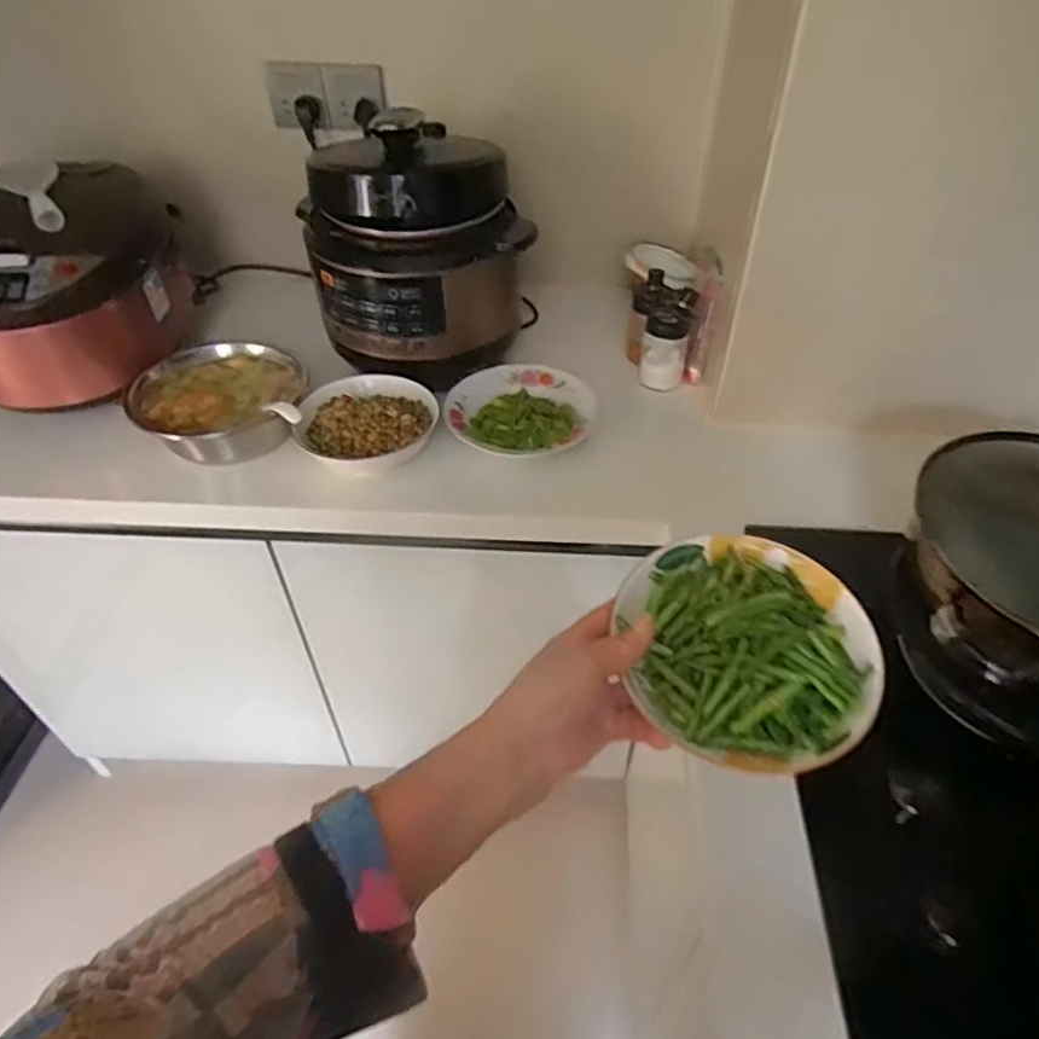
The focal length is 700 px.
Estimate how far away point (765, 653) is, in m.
0.454
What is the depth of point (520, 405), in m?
0.911
